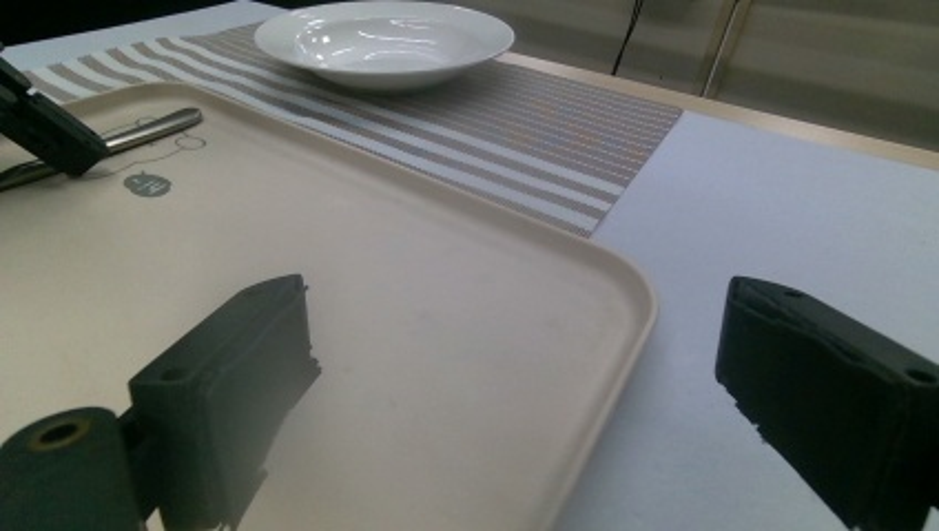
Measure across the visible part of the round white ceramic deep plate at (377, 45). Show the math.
Real size ≈ 19.0 cm
Edge pixels: (258, 46), (510, 46)
Size in the image = 510 - 258 = 252 px
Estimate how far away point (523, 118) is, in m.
0.35
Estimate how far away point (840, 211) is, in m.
0.28
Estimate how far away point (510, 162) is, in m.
0.30
